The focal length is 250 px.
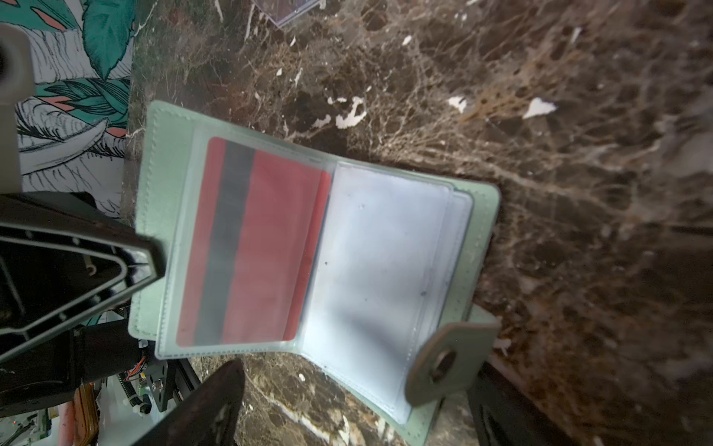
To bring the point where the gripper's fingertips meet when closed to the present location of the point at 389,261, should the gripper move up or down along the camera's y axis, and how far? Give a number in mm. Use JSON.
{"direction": "up", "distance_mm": 38}

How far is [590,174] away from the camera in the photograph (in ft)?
0.254

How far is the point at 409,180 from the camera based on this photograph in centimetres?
10.9

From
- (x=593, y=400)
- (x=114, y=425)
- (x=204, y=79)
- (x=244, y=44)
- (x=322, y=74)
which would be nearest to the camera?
(x=593, y=400)

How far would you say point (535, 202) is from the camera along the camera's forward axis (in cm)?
8.6

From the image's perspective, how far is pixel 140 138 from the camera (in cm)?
40.4

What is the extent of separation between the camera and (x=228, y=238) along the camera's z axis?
115 mm

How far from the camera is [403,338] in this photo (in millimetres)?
105

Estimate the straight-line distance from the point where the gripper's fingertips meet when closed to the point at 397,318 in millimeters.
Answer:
28

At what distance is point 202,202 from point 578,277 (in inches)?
5.54

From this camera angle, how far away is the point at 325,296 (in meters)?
0.134

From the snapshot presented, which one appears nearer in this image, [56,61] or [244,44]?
[244,44]

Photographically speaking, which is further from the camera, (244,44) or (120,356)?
(120,356)

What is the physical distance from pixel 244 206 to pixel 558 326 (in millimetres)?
128

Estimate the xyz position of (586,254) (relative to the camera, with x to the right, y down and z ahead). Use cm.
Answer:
(7.2, 0.7, 7.8)

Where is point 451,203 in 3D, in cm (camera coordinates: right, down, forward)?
(3.7, -1.0, 9.6)

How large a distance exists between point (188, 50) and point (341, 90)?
25.7 centimetres

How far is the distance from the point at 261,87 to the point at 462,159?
0.536ft

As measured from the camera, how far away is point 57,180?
454mm

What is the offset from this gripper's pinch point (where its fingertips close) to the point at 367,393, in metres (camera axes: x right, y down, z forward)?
(0.007, 0.020, 0.022)

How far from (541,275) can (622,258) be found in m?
0.020

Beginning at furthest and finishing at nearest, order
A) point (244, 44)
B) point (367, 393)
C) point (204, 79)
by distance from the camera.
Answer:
point (204, 79)
point (244, 44)
point (367, 393)

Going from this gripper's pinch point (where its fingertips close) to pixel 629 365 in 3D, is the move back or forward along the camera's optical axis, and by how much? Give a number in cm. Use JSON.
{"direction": "back", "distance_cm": 2.2}

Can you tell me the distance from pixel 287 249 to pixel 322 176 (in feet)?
0.129

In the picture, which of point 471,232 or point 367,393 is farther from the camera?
point 367,393

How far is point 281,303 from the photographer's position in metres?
0.134

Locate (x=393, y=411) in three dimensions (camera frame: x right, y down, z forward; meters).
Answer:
(0.017, 0.074, 0.110)
